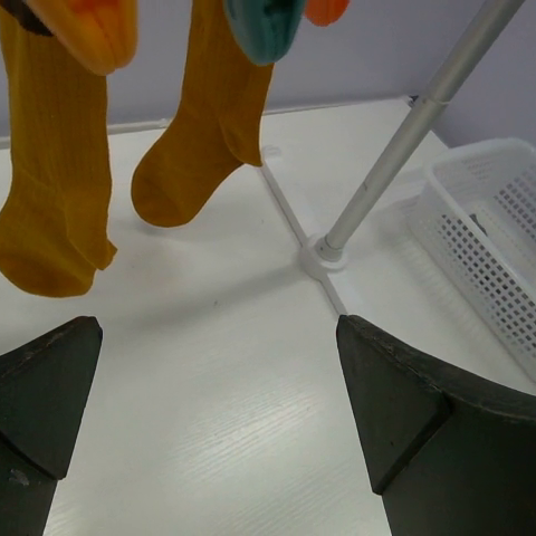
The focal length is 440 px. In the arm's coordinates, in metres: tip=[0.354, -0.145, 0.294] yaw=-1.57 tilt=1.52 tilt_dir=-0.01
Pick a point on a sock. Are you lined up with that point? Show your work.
Sock: pixel (210, 139)
Spot straight below the gripper: (144, 482)
Offset right in the image ≈ 0.013 m
Offset up in the image ≈ 0.246 m
Image right, in the arm's axes = (cos(yaw), sin(yaw)) = (cos(-1.57), sin(-1.57)) = (0.001, -1.000)
Image up, in the arm's axes = (-sin(yaw), cos(yaw)) = (1.000, 0.001)
Move = offset right * image right + offset up * image up = 0.013 * (0.001, -1.000) + 0.246 * (1.000, 0.001) = (0.246, -0.013) m
Goal = tip + move = (0.354, -0.145) + (0.246, -0.013) = (0.600, -0.158) m
Length of the move = sqrt(0.246^2 + (-0.013)^2) = 0.246 m
Lined up (within 0.02 m)? 0.246 >= 0.02, so no
